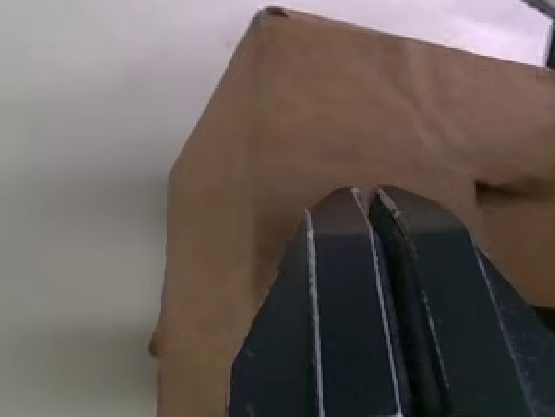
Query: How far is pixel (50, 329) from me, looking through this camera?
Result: 13.7 cm
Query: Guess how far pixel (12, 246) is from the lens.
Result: 13.9 cm
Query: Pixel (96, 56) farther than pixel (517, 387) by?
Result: 9.2 cm
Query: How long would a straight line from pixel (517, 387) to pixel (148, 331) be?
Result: 9.1 cm
